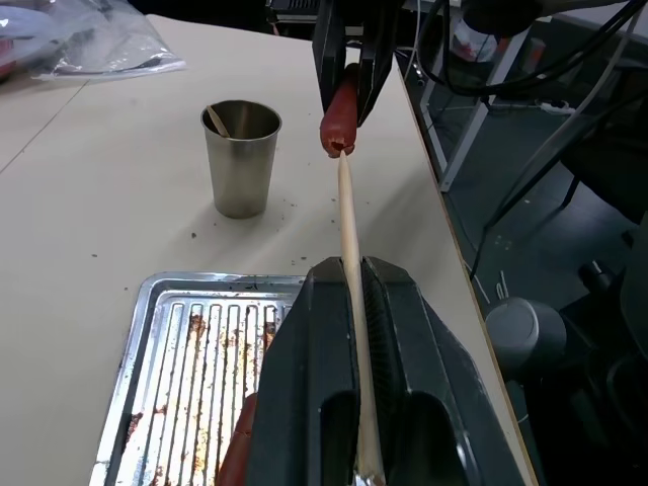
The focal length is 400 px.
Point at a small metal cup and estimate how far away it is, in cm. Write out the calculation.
Location: (241, 157)
Opposite edges: (241, 100), (241, 218)
Size in pixels = 218 - 100 = 118 px
Real size ~ 9.3 cm
Distance = focal length * real size / size in pixels = 400 * 9.3 / 118 = 31.5 cm
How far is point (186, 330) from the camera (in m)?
0.246
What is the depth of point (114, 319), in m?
0.249
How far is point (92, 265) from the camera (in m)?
0.278
